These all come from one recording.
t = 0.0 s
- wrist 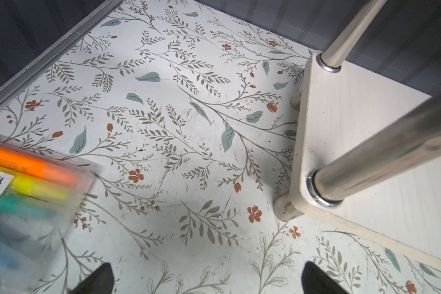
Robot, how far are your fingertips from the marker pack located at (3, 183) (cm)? 17.6 cm
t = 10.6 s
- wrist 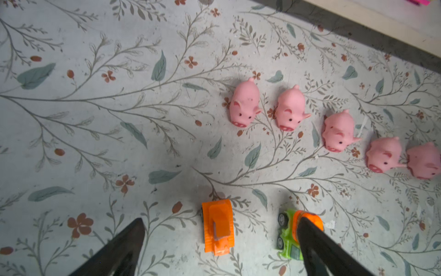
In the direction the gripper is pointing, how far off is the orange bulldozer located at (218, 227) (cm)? 2.4 cm
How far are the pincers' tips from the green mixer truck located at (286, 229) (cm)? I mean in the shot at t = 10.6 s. 10.8 cm
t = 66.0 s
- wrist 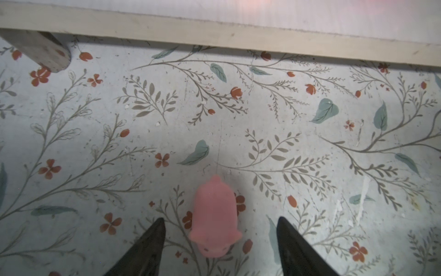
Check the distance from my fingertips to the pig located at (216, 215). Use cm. 0.7 cm
